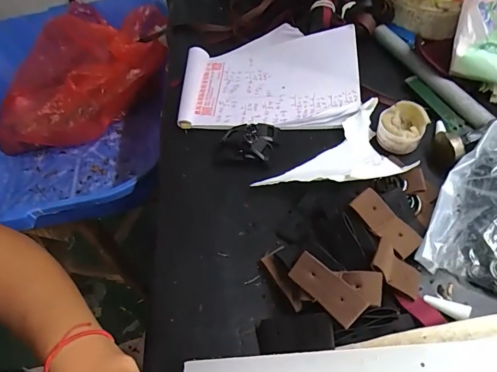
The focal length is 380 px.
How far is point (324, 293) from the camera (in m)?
0.289
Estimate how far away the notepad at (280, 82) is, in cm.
47.6
